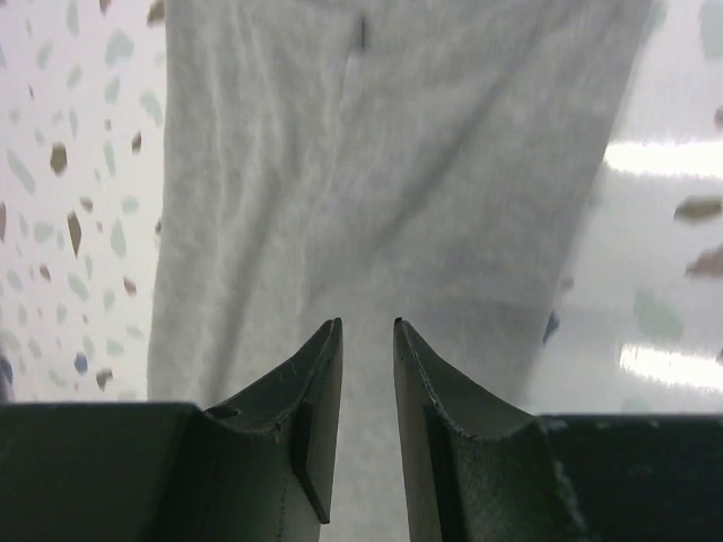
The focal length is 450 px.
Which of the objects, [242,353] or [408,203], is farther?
[242,353]

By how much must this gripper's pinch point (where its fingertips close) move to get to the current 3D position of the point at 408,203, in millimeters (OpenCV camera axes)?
(17, -50, 40)

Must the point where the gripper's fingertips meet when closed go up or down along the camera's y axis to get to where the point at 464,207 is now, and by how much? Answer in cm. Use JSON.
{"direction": "up", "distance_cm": 4.7}

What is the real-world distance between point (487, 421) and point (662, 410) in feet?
0.45

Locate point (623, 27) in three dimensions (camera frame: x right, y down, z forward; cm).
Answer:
(8.5, -8.4, 14.8)

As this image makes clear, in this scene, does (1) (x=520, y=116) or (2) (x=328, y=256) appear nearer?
(1) (x=520, y=116)

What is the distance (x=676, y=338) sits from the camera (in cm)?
16.3

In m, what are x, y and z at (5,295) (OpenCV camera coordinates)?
(-0.264, 0.012, 0.317)

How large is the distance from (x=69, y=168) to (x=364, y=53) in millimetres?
199

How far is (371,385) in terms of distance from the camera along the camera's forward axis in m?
0.22

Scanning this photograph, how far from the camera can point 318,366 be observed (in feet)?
0.34

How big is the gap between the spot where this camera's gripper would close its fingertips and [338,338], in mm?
19

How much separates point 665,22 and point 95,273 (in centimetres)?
31.0

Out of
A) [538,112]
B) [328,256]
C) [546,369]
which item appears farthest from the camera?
[328,256]

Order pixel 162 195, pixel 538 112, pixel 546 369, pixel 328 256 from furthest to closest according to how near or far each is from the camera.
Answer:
pixel 162 195
pixel 328 256
pixel 546 369
pixel 538 112

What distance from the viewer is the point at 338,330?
13.7cm

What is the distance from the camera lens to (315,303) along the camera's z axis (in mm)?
218

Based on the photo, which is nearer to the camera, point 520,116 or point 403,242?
point 520,116

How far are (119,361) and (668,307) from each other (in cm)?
30.1

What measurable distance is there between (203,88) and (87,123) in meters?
0.09

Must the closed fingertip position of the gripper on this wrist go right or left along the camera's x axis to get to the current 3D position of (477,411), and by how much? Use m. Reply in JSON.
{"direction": "right", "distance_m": 0.020}

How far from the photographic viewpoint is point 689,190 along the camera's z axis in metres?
0.15

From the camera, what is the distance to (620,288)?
0.17 m

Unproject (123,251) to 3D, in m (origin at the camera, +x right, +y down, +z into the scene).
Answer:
(-0.147, -0.016, 0.262)

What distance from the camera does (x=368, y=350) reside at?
213 millimetres

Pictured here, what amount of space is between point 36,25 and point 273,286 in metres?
0.20

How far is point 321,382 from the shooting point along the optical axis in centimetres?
9.5
